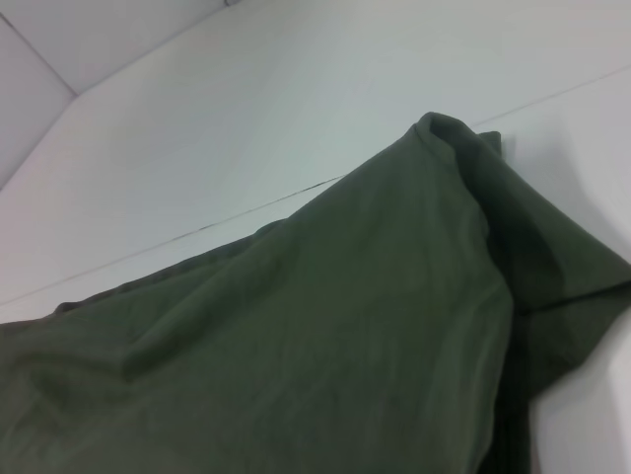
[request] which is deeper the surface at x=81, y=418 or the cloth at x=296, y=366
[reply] the surface at x=81, y=418
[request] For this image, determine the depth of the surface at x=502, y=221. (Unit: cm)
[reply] 29.2 cm
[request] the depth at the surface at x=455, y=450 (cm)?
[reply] 23.1 cm
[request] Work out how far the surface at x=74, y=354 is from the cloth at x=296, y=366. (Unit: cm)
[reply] 22.5 cm
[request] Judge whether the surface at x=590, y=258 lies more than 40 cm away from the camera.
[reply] no
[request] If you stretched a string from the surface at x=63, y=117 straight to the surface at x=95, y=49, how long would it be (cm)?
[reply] 14.3 cm
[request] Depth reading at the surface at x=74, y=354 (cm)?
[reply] 45.7 cm
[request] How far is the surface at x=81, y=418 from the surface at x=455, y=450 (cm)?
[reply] 26.9 cm
